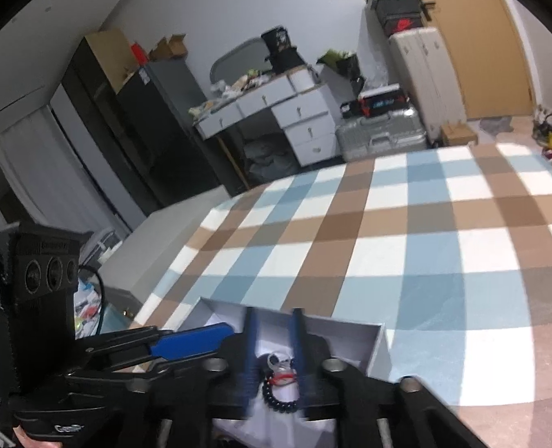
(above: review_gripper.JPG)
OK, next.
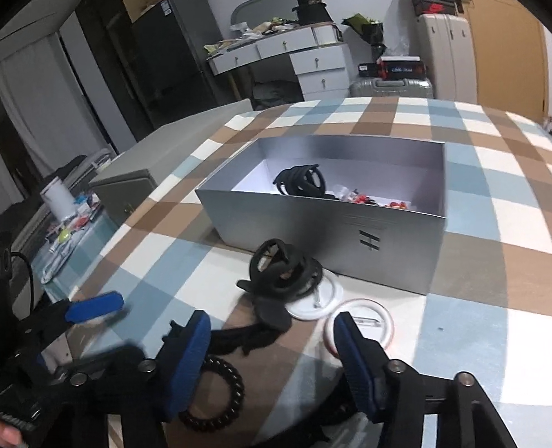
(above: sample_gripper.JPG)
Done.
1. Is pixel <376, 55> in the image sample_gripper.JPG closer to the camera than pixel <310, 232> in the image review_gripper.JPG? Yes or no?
No
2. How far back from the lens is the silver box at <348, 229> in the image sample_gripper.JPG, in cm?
14.0 cm
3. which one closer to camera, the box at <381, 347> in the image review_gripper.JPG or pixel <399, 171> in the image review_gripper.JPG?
The box at <381, 347> in the image review_gripper.JPG
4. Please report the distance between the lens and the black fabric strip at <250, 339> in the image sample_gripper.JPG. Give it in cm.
14.4 cm
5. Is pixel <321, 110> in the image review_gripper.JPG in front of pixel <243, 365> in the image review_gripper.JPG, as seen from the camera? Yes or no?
No
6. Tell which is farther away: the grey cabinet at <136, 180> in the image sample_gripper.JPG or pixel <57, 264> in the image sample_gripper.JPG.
Pixel <57, 264> in the image sample_gripper.JPG
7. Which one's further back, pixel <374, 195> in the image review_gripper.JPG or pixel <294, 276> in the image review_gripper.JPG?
Pixel <374, 195> in the image review_gripper.JPG
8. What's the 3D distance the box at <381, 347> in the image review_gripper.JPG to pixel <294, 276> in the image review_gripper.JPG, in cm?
18.2 cm
